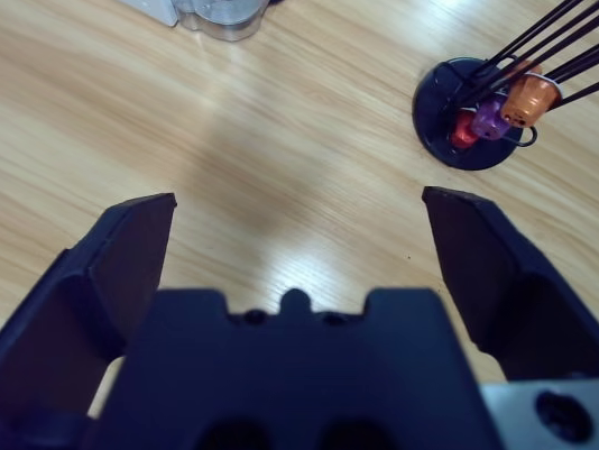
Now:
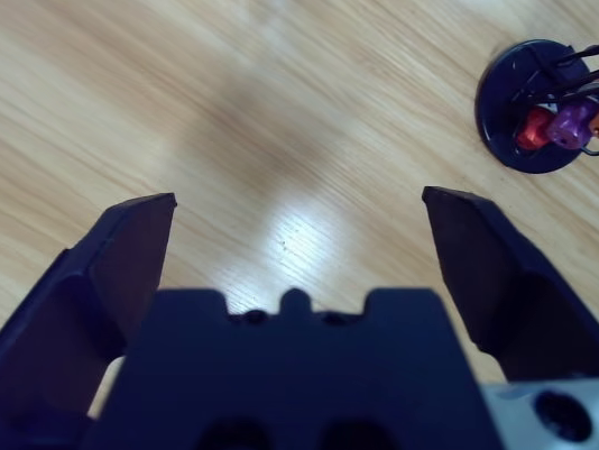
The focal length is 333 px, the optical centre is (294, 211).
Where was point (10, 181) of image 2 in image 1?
[3, 226]
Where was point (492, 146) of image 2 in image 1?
[434, 150]
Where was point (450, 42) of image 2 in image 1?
[382, 69]
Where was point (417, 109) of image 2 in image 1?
[363, 127]
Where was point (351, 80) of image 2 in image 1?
[302, 108]
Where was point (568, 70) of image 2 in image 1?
[486, 77]
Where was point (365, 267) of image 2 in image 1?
[338, 273]
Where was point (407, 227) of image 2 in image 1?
[371, 231]
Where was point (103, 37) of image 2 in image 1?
[85, 95]
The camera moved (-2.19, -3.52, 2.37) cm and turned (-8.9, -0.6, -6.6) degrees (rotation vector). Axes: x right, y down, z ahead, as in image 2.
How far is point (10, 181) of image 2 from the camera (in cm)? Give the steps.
Match in image 1: (3, 226)
Lens distortion: small
With the camera's turn undone = (3, 226) rotated by (8.9, 0.6, 6.6) degrees = (9, 141)
Parallax in y = 141 - 181 = -40 px
Pixels from centre = 141 - 211 = -70 px
Depth = (focal length * move down - pixels from centre * move ahead) / parallax = (333 * (-3.52) - (-70) * 2.37) / (-40) = (-1172.16 - (-165.9)) / (-40) = -1006.26 / (-40) = 25.2 cm
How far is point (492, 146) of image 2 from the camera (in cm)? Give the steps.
Match in image 1: (434, 150)
Lens distortion: small
With the camera's turn undone = (434, 150) rotated by (8.9, 0.6, 6.6) degrees = (453, 112)
Parallax in x = 453 - 492 = -39 px
Pixels from centre = 453 - 294 = 159 px
Depth = (focal length * move right - pixels from centre * move ahead) / parallax = (333 * (-2.19) - 159 * 2.37) / (-39) = (-729.27 - 376.83) / (-39) = -1106.1 / (-39) = 28.4 cm
